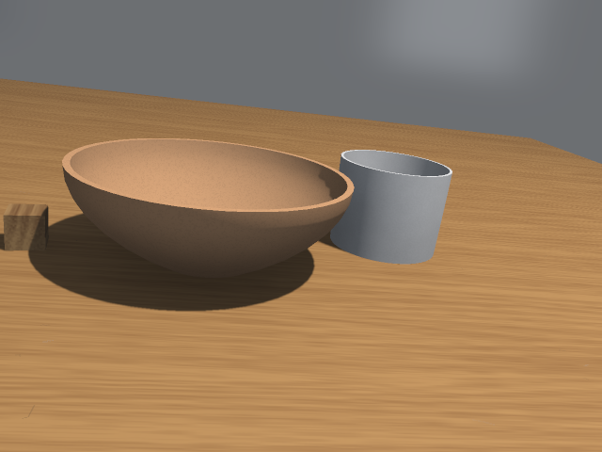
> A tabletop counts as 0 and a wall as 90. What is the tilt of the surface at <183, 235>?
65°.
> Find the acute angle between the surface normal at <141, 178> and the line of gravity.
52°.
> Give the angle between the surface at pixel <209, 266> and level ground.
39°.
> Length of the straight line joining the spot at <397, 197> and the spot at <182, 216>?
12.6cm.
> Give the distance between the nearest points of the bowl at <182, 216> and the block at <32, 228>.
1.8cm.
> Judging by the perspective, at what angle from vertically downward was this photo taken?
72°.
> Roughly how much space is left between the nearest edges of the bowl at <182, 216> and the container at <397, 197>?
1.0cm.
